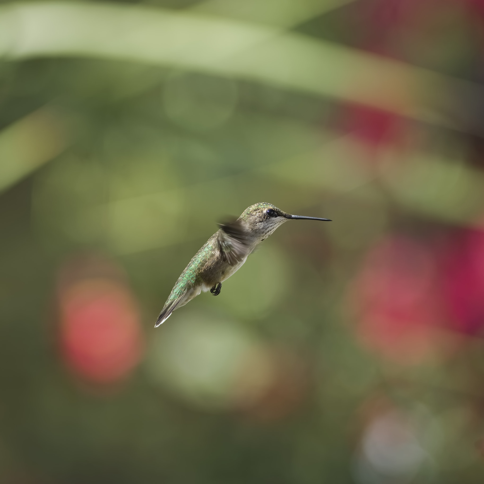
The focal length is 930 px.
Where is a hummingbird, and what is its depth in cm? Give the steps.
Pixel: (225, 253)
Edges: (154, 326), (279, 208)
Size in pixels = √((279 − 154)² + (326 − 208)²) = 172 px
Physical size ≈ 6.5 cm
Depth = focal length × physical size ÷ size in pixels = 930 × 6.5 ÷ 172 = 35.1 cm
